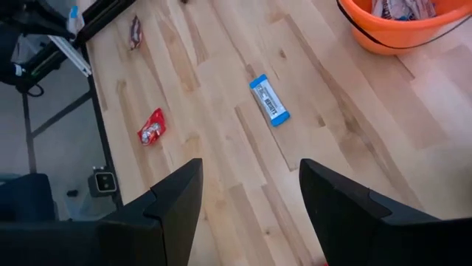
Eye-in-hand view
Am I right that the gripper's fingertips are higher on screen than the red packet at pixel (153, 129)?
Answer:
No.
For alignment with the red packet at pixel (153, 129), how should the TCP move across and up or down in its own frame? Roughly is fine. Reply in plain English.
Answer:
The alignment correction needed for the red packet at pixel (153, 129) in gripper coordinates is 19 cm to the left and 12 cm down.
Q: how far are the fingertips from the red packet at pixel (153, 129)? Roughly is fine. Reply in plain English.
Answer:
The separation between the fingertips and the red packet at pixel (153, 129) measures 45 cm.
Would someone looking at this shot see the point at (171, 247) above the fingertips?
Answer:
No.
